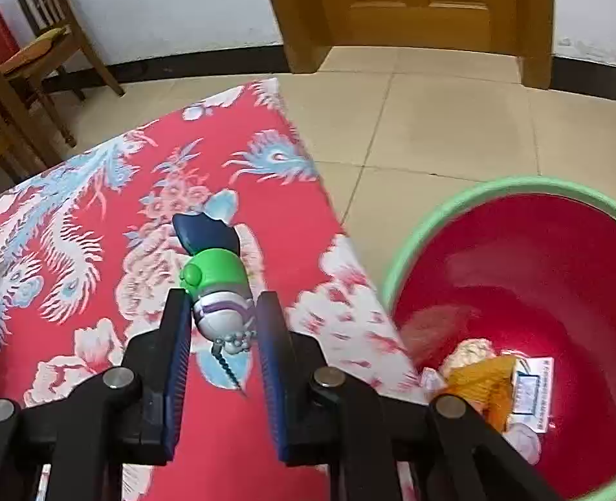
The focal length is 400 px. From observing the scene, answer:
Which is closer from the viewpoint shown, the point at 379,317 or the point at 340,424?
the point at 340,424

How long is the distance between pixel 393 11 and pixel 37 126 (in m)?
1.443

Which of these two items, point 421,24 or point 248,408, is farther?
point 421,24

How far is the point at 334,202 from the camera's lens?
104.0 cm

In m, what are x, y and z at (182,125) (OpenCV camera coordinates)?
(-0.131, -0.132, 0.391)

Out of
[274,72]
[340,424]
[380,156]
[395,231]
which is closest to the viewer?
[340,424]

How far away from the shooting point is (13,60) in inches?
51.36

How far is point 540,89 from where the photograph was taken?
3.657ft

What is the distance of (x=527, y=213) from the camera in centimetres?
29.2

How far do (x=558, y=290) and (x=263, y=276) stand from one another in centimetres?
29.2

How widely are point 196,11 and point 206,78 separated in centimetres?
33.0

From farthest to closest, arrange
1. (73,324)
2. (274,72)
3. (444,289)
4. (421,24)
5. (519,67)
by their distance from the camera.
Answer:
(274,72)
(421,24)
(519,67)
(444,289)
(73,324)

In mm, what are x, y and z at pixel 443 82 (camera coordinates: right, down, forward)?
(490, -548, 1228)

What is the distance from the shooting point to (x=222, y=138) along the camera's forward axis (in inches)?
14.12

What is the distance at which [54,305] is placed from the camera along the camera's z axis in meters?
0.273

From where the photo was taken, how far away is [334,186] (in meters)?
1.072

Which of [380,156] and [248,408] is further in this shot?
[380,156]

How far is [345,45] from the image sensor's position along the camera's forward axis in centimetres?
149.1

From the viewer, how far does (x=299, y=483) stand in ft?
0.580

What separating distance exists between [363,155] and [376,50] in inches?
23.87

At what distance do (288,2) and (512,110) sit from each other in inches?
33.00

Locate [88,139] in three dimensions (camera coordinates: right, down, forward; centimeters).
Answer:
(-96.7, -48.7, 152.9)

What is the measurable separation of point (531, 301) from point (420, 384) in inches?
9.61
